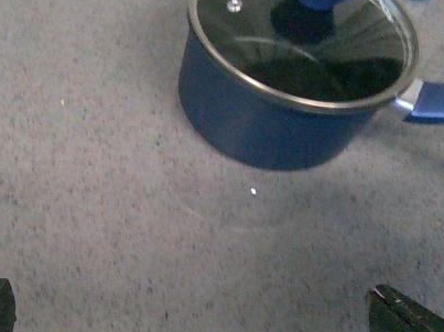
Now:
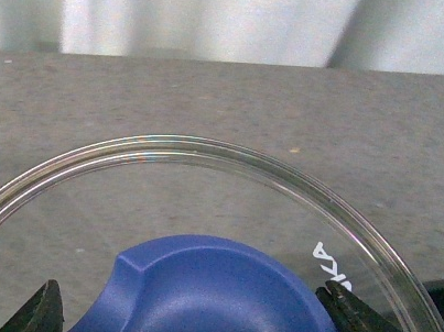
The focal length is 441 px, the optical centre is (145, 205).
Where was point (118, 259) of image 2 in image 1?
out of view
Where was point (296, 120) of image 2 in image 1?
out of view
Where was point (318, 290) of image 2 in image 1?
on the gripper
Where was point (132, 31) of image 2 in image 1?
out of view
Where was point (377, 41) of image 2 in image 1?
out of view
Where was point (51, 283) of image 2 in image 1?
on the gripper
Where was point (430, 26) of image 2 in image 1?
out of view
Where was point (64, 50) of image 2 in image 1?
out of view
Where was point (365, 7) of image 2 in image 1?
out of view
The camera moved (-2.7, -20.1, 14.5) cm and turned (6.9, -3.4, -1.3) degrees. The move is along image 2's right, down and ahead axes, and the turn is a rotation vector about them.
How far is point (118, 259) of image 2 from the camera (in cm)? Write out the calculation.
Match in image 1: out of view, so can't triangulate
Estimated depth ≈ 8.8 cm
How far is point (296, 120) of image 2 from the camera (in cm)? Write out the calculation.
Match in image 1: out of view, so can't triangulate
Estimated depth ≈ 42.4 cm
